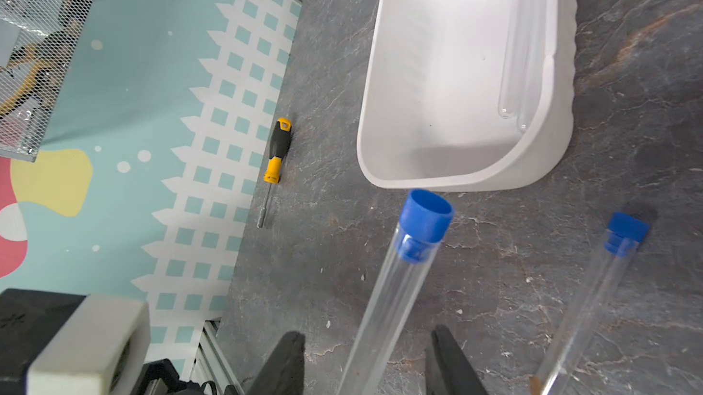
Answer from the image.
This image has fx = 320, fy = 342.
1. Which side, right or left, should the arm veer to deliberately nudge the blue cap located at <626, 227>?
right
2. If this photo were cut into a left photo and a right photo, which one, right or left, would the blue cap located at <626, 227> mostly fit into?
right
